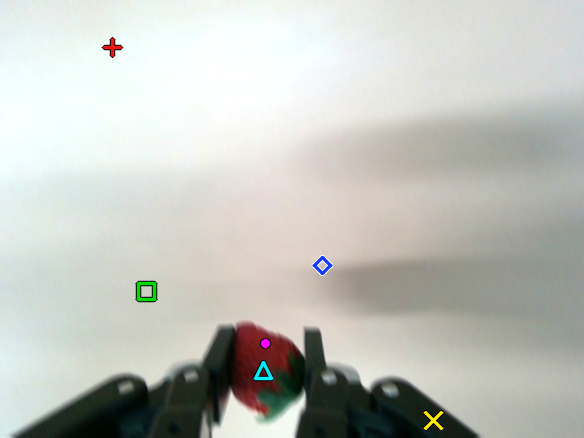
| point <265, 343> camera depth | 142 mm |
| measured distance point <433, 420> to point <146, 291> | 229 mm |
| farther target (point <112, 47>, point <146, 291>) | point <146, 291> |
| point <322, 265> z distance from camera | 226 mm |
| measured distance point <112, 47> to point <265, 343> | 194 mm |
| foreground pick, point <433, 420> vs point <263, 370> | point <433, 420> |
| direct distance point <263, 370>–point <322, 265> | 102 mm |
